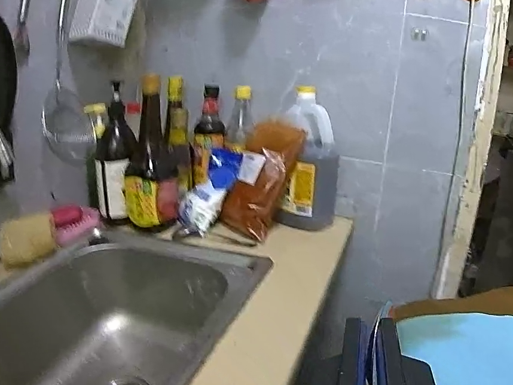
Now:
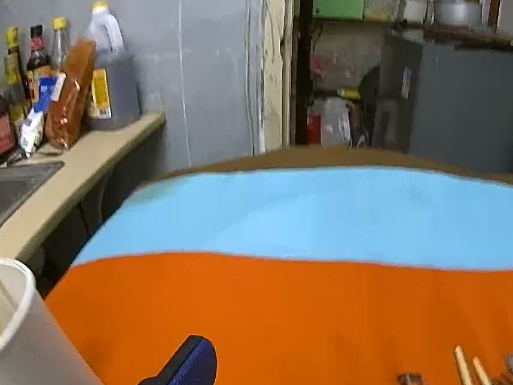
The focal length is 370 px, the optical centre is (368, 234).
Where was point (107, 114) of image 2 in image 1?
[306, 213]
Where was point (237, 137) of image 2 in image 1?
[426, 257]
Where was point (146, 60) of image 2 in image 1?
[345, 161]
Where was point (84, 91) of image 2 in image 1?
[285, 182]
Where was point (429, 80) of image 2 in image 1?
out of view
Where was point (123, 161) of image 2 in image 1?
hidden
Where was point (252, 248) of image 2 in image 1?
out of view
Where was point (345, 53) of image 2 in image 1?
hidden
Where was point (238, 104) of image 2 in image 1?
[434, 226]
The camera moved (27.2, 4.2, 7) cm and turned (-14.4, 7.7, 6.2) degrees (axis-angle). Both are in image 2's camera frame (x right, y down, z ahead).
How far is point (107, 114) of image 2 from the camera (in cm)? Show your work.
Match in image 1: (306, 213)
Lens distortion: too large to triangulate
Depth by eye ≈ 52.1 cm
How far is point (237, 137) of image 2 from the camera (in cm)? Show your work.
Match in image 1: (426, 257)
Lens distortion: too large to triangulate
Depth by eye ≈ 68.9 cm
